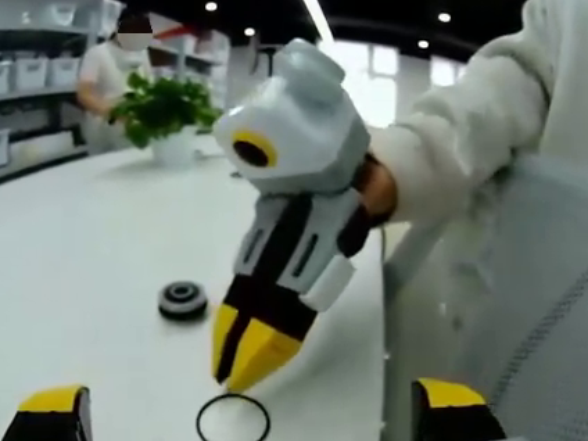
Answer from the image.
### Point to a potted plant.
(164,113)

